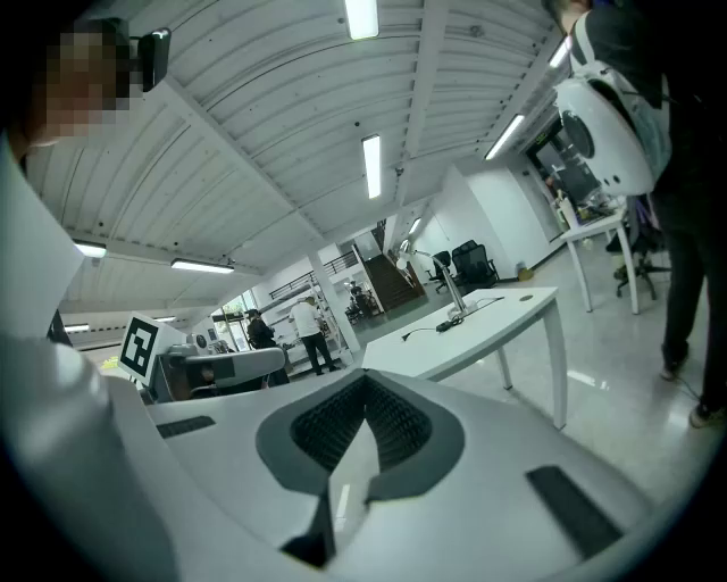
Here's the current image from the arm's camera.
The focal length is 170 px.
What's the camera depth reading for the table at pixel <478, 331>?
[a] 0.19 meters
[b] 0.52 meters
[c] 0.88 meters
[d] 0.31 meters
=> b
Report the point-to-point distance between the surface at <428, 166> and the table at pixel <478, 331>.
[a] 2.17 meters
[b] 1.29 meters
[c] 3.65 meters
=> c
How far away does the surface at <428, 166> sit from the point where this was shot?
[a] 6.15 meters
[b] 12.93 meters
[c] 1.39 meters
[d] 2.92 meters
=> d
Could you figure out which of the surface at <317, 155> and the surface at <208, 334> is farther away?
[a] the surface at <317, 155>
[b] the surface at <208, 334>
=> b
Please report the distance between the lens and the surface at <353, 131>.
[a] 1.68 meters
[b] 0.91 meters
[c] 0.49 meters
=> a
Where along the depth axis is the surface at <325, 171>, counting from the camera?
[a] 4.91 meters
[b] 2.18 meters
[c] 3.27 meters
=> b
Report the depth value at the surface at <275, 146>.
[a] 1.45 meters
[b] 0.74 meters
=> a
